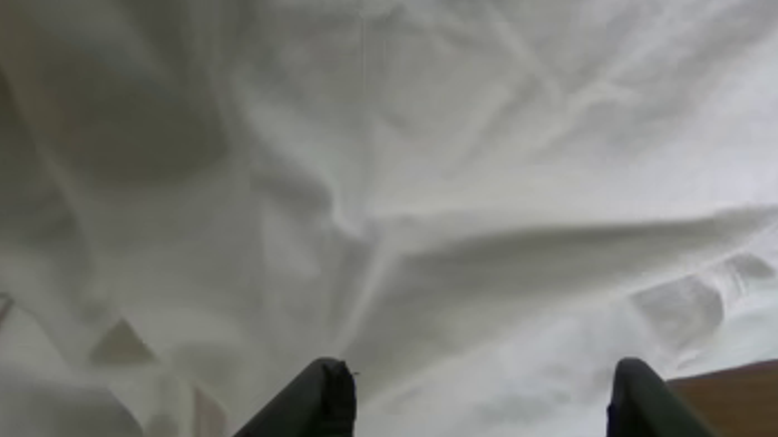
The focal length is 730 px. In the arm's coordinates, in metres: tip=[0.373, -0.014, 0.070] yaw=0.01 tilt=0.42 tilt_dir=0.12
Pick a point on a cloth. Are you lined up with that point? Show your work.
Cloth: at (377, 52)
Going straight down, the gripper lands at: (330, 173)
Error right in the picture ≈ 0.012 m
Error up in the picture ≈ 0.025 m
Picture right, in the arm's axes = (cos(yaw), sin(yaw)) = (cos(0.01), sin(0.01)) = (1.000, 0.010)
Picture up, in the arm's axes = (-sin(yaw), cos(yaw)) = (-0.010, 1.000)
Move = error right × picture right + error up × picture up = 0.012 × (1.000, 0.010) + 0.025 × (-0.010, 1.000) = (0.012, 0.025) m
Target = tip + move = (0.373, -0.014) + (0.012, 0.025) = (0.385, 0.011) m
Length of the move = √(0.012² + 0.025²) = 0.028 m
Lined up (within 0.02 m)? 0.028 ≥ 0.02, so no
